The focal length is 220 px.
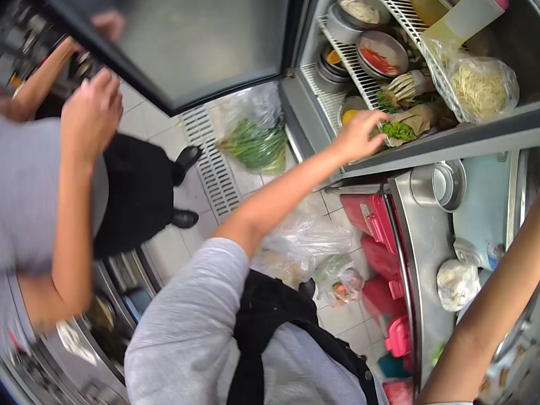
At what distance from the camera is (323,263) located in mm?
1239

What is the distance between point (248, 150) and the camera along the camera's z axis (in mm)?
1049

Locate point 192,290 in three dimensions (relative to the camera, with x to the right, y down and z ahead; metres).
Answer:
(-0.077, 0.087, 0.194)

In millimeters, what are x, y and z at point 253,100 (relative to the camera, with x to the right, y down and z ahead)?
(-80, -465, 910)

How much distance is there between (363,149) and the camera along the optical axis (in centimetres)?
36.9

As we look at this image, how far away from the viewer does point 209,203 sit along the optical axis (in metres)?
1.29

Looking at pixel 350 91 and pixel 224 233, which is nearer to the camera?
pixel 224 233

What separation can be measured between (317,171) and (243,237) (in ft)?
0.54

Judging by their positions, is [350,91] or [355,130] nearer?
[355,130]

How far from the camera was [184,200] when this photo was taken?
1.27 meters

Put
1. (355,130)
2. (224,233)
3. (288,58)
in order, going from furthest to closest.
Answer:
(288,58), (355,130), (224,233)

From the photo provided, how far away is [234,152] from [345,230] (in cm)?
72.5

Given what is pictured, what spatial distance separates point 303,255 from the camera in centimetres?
111.4

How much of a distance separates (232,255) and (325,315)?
1262mm

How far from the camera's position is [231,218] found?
12.79 inches

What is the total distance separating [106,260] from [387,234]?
127.0 cm

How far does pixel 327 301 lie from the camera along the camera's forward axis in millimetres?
1116

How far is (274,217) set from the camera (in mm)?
346

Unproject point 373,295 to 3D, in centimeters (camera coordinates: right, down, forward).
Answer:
(61.4, 55.9, 110.8)

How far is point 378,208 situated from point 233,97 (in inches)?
37.52

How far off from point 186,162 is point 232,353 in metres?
1.23

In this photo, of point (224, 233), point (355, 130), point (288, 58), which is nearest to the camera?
point (224, 233)
